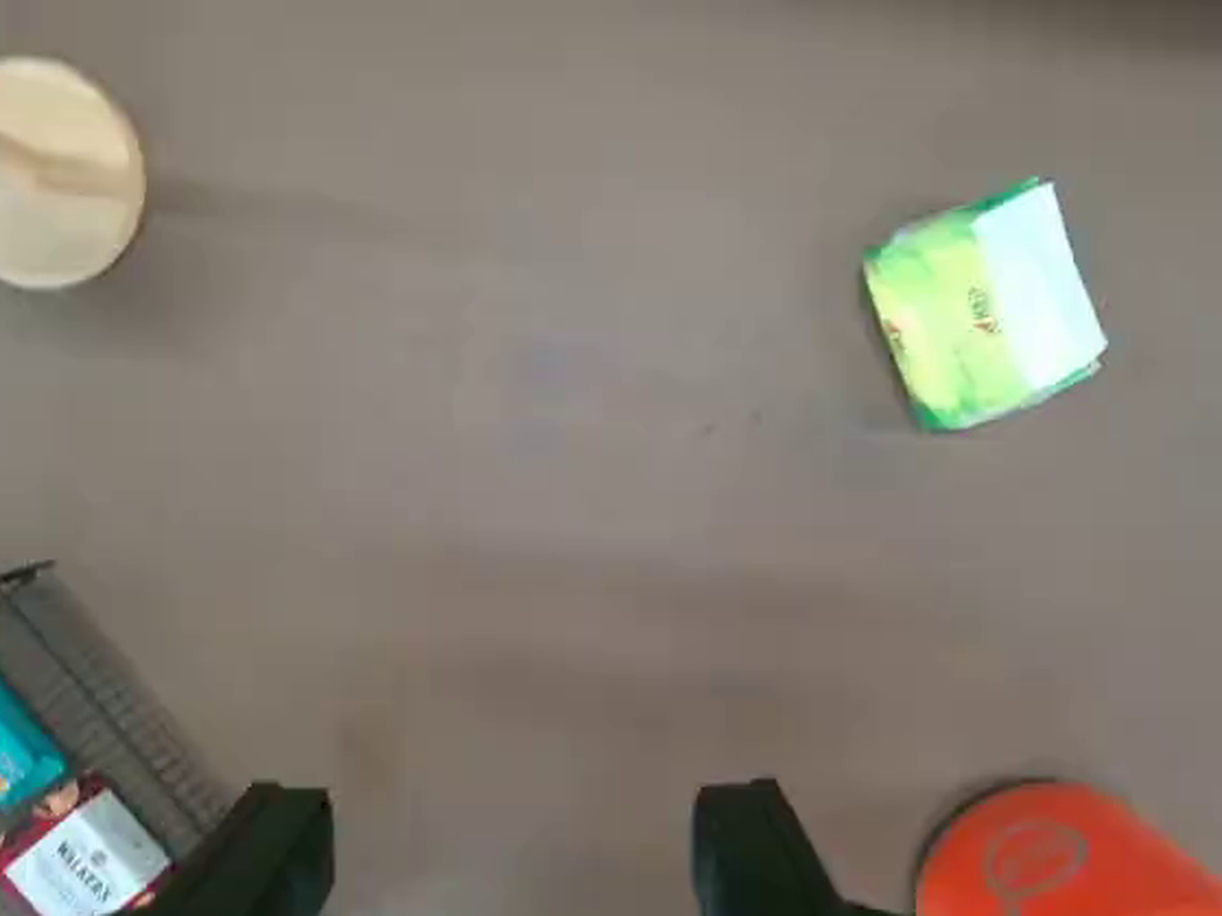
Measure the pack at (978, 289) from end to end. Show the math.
Actual size ≈ 12.9 cm
Opposite edges: (949, 211), (1022, 408)
Apparent size = √((1022 - 949)² + (408 - 211)²) = 210 px
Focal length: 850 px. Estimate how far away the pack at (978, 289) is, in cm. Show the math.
Distance = focal length × actual size / apparent size = 850 × 12.9 / 210 = 52.2 cm
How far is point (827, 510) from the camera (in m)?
0.595
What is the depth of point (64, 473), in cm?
61.6
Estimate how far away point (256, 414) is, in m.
0.604
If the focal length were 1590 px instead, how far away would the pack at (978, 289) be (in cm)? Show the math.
Distance = focal length × actual size / apparent size = 1590 × 12.9 / 210 = 97.7 cm
